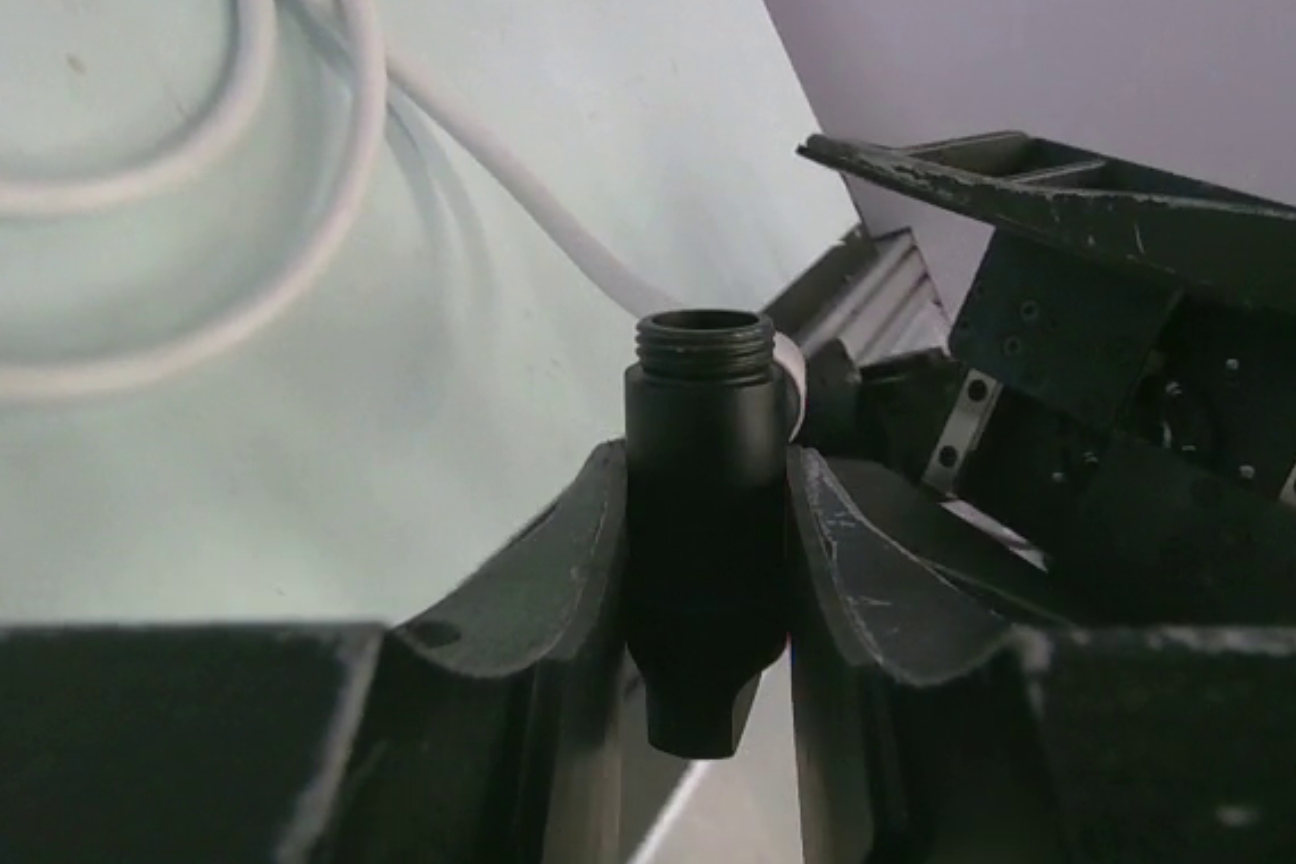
* **the black threaded fitting near <690, 346> depth (cm):** 13
* **the black threaded fitting near <690, 346> est. width (cm):** 2
